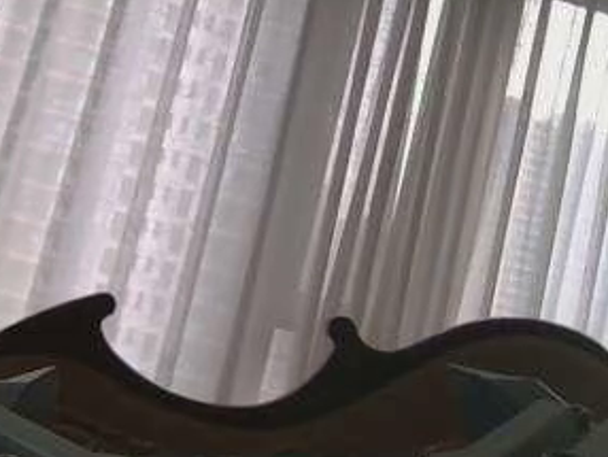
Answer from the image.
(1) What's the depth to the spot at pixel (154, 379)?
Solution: 8.0 feet
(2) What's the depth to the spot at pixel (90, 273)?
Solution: 7.9 feet
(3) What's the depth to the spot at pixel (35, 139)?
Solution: 7.8 feet
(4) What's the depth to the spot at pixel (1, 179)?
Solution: 7.7 feet
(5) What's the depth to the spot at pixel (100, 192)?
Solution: 7.9 feet
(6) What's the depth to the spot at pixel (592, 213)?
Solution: 9.2 feet
